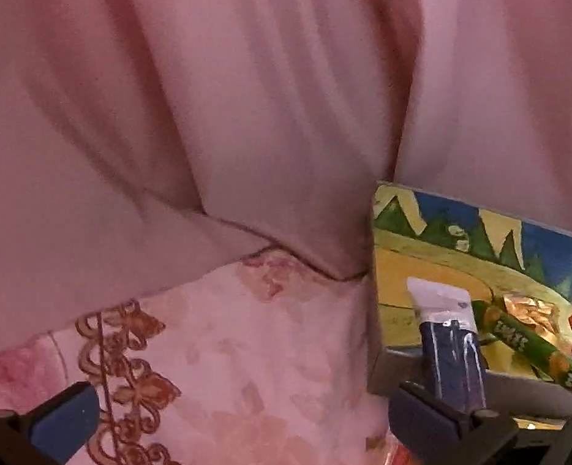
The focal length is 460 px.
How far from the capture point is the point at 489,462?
7.1 cm

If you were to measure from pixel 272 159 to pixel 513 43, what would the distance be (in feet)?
1.01

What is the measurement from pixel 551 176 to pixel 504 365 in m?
0.30

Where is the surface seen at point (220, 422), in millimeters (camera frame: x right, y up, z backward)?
(-31, -91, -203)

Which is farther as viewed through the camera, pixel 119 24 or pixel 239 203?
pixel 239 203

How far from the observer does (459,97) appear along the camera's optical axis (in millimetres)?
456

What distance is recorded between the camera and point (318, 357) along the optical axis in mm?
259

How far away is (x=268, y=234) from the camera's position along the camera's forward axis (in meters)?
0.37

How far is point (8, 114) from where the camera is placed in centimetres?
28.4

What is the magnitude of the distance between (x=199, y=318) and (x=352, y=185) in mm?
247

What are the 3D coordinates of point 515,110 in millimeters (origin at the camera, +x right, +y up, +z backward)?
(264, 144, -463)

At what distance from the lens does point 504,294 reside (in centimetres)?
34.5

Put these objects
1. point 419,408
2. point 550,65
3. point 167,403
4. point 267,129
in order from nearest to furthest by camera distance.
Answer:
point 419,408, point 167,403, point 267,129, point 550,65

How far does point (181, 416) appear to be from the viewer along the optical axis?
0.652 feet

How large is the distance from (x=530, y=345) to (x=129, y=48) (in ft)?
1.09

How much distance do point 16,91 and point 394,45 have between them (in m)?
0.32

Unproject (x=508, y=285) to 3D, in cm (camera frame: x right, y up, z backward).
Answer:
(21.0, -4.5, -39.1)

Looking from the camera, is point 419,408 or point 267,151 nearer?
point 419,408

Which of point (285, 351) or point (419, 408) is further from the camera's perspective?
point (285, 351)

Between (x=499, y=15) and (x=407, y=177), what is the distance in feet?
0.71

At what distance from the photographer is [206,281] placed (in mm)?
296

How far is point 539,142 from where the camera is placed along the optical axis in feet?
1.54

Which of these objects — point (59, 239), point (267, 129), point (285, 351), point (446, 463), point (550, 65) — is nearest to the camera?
point (446, 463)
